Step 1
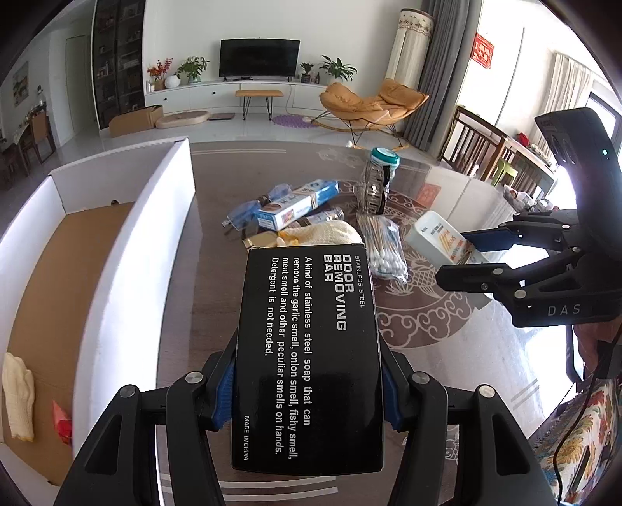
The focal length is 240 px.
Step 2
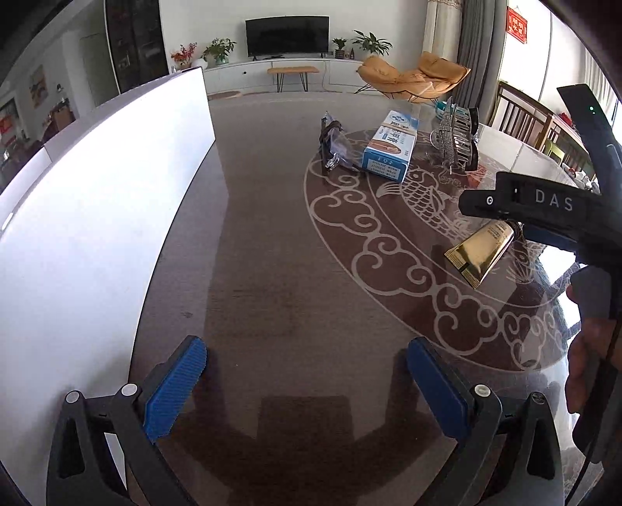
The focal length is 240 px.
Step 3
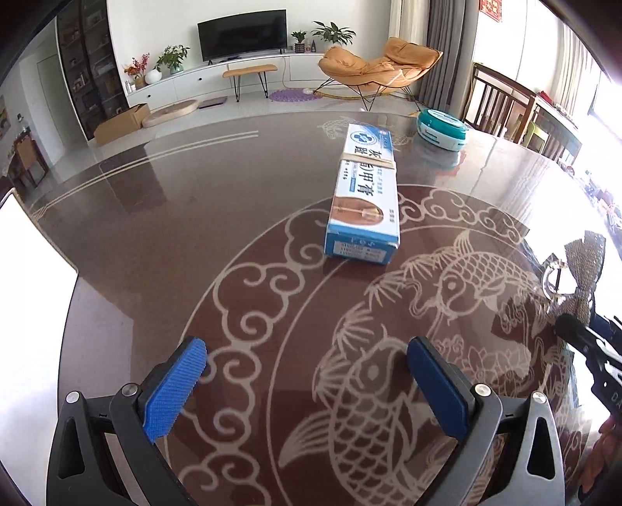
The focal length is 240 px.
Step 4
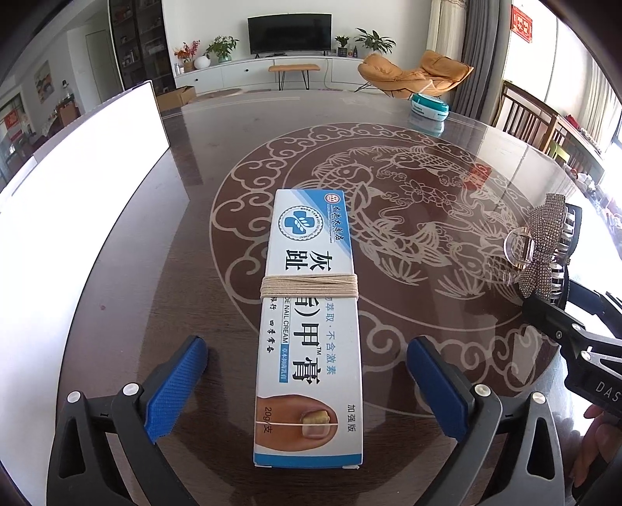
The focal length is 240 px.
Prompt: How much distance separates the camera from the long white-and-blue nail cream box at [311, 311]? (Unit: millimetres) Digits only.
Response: 97

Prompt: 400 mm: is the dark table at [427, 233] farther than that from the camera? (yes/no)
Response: no

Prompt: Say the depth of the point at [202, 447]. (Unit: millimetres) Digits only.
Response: 83

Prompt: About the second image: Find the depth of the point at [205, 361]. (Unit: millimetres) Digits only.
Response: 102

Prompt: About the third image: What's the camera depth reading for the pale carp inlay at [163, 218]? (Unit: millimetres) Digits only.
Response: 165

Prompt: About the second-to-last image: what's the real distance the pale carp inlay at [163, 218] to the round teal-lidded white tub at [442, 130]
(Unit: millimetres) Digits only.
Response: 313

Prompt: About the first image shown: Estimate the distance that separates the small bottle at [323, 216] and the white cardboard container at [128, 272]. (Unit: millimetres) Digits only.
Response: 248

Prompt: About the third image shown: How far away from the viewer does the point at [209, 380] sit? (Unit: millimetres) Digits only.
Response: 103

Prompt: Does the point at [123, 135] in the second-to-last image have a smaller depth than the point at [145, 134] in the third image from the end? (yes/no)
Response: no

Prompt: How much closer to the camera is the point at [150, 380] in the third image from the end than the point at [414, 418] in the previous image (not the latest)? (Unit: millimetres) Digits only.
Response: 25

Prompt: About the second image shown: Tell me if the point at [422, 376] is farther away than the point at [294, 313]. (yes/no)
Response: no

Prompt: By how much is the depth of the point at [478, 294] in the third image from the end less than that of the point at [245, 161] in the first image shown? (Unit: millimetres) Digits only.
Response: 333

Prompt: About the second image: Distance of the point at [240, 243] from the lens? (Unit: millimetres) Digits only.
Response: 145

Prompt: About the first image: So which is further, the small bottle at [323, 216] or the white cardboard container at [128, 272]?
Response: small bottle

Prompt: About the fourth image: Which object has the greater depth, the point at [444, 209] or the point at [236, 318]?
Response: point at [444, 209]

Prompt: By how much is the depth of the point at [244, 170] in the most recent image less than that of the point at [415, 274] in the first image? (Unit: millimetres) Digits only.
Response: 113

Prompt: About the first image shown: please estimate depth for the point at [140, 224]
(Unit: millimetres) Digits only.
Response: 171

